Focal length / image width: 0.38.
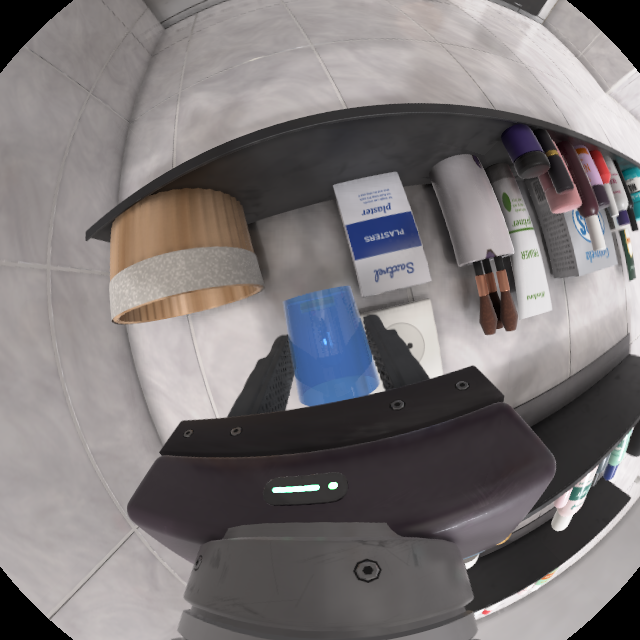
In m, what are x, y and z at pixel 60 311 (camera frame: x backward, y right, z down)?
(-0.161, -0.292, -0.010)

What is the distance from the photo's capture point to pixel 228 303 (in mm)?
249

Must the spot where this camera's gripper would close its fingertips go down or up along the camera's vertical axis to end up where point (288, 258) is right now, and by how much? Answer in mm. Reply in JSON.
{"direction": "up", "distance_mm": 79}

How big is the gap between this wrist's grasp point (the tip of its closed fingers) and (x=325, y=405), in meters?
0.113

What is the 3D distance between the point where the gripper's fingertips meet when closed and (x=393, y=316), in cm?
8.2

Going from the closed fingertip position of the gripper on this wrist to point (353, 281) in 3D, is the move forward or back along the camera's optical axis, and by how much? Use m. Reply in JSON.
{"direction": "forward", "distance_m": 0.057}

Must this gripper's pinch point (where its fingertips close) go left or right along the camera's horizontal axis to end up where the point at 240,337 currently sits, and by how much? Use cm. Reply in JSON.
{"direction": "left", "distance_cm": 9.4}

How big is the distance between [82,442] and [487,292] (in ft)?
1.477

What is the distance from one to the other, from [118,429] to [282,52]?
2.032ft

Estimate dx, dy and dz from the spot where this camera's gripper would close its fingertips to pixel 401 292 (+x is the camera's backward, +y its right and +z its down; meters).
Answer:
(-0.053, 0.076, -0.043)

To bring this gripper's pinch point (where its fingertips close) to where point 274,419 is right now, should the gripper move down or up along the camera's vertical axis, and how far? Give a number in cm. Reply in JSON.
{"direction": "down", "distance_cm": 1.7}

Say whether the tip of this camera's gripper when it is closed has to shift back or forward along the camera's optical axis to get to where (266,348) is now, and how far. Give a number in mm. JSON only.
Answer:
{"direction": "forward", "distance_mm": 68}

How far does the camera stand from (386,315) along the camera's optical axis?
0.760ft

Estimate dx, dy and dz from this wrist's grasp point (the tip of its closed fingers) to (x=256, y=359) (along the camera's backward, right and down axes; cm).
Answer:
(-7.0, -7.6, 2.8)

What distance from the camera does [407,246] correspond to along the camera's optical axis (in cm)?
19.7

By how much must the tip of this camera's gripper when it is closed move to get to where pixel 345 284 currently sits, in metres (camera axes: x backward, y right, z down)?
(-0.057, 0.019, -0.051)

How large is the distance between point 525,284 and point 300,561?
0.934 ft

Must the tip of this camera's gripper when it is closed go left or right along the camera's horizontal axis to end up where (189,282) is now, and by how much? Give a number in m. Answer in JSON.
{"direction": "left", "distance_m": 0.090}

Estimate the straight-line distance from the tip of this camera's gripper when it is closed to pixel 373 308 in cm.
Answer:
7.8

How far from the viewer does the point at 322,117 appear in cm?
11.1
